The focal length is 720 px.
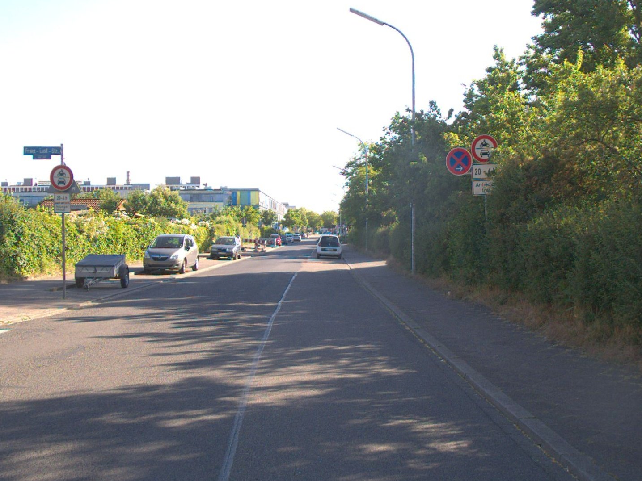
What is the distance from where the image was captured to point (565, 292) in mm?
10919

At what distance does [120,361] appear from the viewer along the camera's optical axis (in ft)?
28.0

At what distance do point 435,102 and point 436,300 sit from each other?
10.6 meters

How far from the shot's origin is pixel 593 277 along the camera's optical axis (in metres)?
9.67

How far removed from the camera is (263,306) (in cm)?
1484

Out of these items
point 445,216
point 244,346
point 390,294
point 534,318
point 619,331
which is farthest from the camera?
point 445,216

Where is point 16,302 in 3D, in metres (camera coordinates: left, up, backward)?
(6.54, -1.26, -15.41)

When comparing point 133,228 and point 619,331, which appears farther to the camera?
point 133,228

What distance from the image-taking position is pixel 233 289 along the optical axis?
62.4 feet

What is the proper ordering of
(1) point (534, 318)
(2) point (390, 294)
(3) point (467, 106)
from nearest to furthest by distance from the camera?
(1) point (534, 318) → (2) point (390, 294) → (3) point (467, 106)

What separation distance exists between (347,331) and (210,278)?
13499 mm

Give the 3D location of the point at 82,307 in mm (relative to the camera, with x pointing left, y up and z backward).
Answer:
(4970, -1346, -15009)

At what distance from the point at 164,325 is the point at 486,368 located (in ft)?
19.9

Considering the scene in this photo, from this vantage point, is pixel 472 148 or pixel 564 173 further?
pixel 472 148

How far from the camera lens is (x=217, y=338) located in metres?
10.5

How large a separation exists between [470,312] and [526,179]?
2.73m

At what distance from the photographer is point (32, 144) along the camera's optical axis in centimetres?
1731

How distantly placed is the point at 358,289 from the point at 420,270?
5.51 meters

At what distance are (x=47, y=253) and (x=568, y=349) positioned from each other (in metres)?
20.7

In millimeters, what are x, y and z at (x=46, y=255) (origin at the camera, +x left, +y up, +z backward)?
(9520, -507, -24853)

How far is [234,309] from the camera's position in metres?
14.3

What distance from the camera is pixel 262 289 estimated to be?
19025mm
